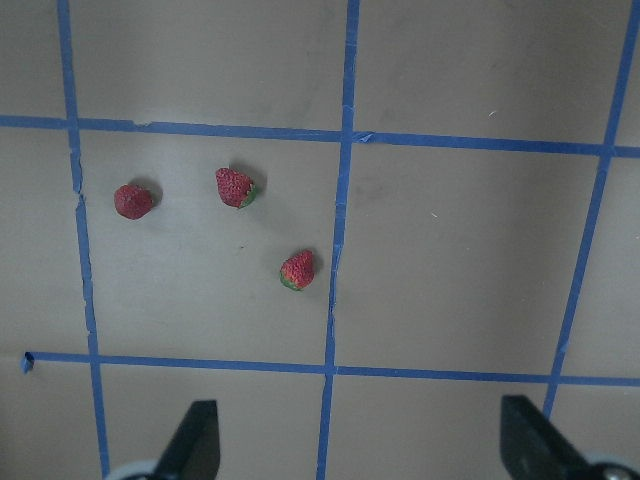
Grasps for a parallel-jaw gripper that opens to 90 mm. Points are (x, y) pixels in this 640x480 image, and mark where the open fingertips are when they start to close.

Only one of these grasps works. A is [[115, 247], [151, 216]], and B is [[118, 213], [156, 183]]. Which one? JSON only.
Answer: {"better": "B", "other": "finger_hits_object"}

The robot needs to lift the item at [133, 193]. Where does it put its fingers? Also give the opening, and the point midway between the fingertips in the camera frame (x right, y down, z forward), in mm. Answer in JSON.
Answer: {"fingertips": [[114, 214], [160, 183]], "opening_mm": 54, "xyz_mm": [-167, -39, 421]}

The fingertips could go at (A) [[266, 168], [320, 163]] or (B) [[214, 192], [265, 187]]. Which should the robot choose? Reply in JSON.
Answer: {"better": "B", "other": "misses"}

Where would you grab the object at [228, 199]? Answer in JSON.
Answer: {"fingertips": [[212, 158], [262, 207]]}

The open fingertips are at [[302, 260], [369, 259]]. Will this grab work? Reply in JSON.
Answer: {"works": false, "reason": "finger_hits_object"}

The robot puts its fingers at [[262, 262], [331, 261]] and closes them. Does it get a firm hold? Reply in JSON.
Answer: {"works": true}

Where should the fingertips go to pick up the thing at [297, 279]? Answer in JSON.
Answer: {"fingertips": [[270, 265], [324, 273]]}

